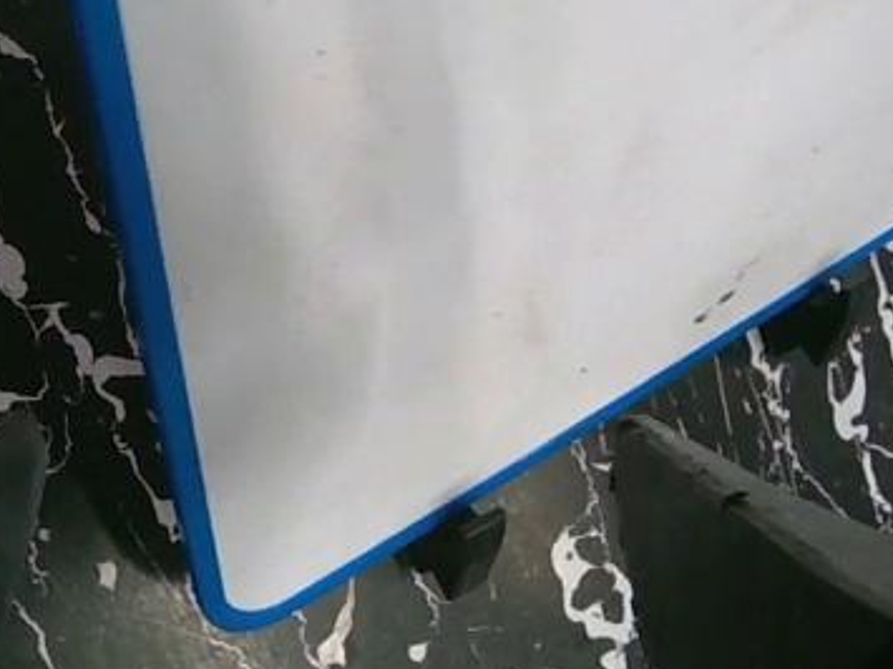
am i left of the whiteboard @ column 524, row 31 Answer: yes
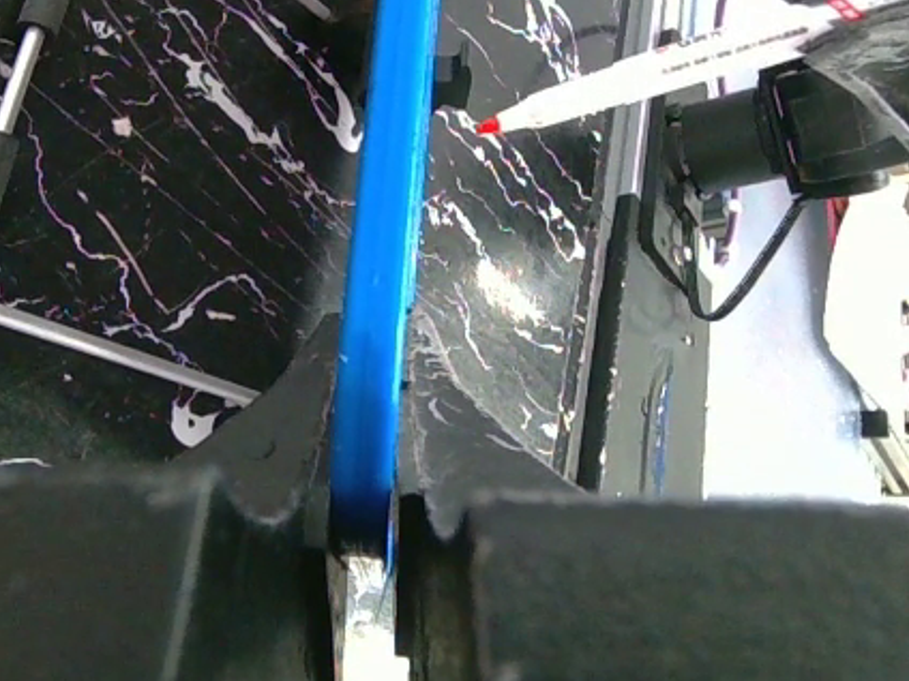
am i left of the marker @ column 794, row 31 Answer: yes
